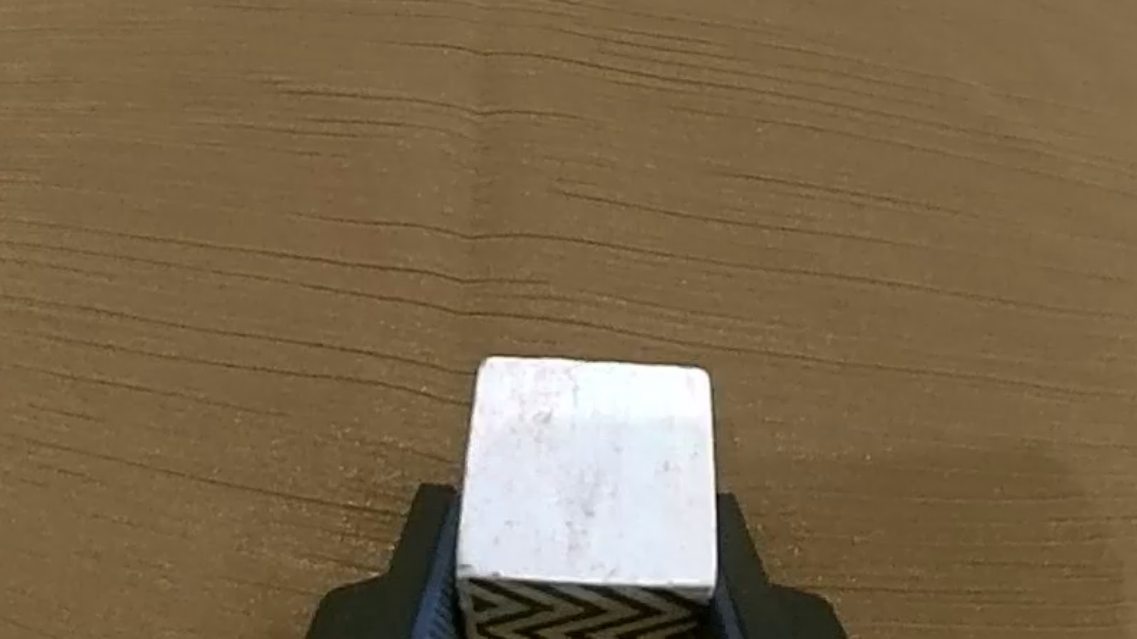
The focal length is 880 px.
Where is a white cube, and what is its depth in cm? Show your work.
Location: (589, 471)
Edge pixels: (460, 502), (717, 513)
Span in pixels = sqrt((717 - 460)^2 + (513 - 502)^2) = 257 px
Real span: about 3.1 cm
Distance = focal length * real span / span in pixels = 880 * 3.1 / 257 = 10.6 cm
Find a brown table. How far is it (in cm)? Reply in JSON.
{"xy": [10, 295], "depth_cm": 15.1}
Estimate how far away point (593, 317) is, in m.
0.159
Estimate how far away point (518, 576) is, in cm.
9.7
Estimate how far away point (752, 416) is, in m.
0.149
